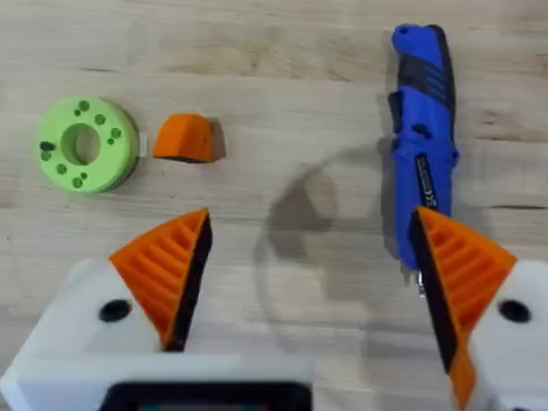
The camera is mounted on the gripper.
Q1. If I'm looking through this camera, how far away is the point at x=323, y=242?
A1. 15.1 inches.

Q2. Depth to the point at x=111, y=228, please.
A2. 16.2 inches.

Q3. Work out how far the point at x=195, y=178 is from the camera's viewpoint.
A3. 15.6 inches.

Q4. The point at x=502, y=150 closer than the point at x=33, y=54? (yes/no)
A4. Yes.

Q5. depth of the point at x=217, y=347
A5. 15.9 inches.

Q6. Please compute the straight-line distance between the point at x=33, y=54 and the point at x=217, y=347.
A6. 13.0 inches.

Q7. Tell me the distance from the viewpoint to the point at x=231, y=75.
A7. 15.3 inches.

